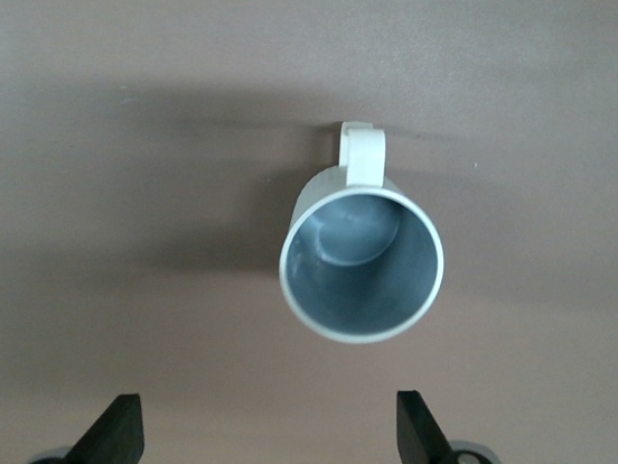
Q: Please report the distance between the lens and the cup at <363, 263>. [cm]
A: About 31.9 cm from the camera.
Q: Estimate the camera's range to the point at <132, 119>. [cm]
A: Somewhere near 29.6 cm.
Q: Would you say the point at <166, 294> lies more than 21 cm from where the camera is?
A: Yep.
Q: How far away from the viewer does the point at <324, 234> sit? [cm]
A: Around 31.5 cm.
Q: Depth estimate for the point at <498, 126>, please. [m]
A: Its depth is about 0.294 m.
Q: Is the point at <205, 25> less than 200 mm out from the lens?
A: Nope.
